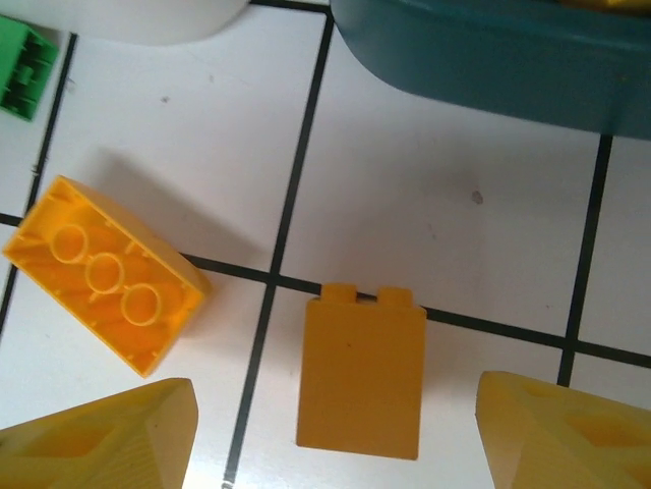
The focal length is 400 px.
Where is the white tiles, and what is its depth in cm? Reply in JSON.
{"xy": [436, 193], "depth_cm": 13.6}
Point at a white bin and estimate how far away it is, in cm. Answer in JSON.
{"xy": [153, 15], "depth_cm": 12.7}
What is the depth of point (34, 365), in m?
0.148
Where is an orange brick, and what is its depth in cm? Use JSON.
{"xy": [361, 377], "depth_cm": 10.4}
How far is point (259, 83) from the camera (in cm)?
14.7
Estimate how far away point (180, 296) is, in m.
0.125
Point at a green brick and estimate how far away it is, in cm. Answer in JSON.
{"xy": [22, 67], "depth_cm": 14.8}
